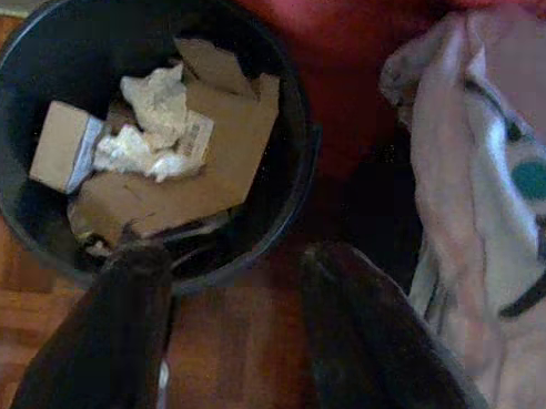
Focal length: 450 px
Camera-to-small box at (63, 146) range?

Maybe 44.1 cm.

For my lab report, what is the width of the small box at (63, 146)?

Just about 5.6 cm.

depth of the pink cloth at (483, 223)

I'd estimate 30.8 cm.

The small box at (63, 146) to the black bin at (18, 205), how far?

The distance is about 8.1 cm.

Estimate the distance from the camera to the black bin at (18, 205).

That's 39.3 cm.

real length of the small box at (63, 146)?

Somewhere around 8.2 cm.

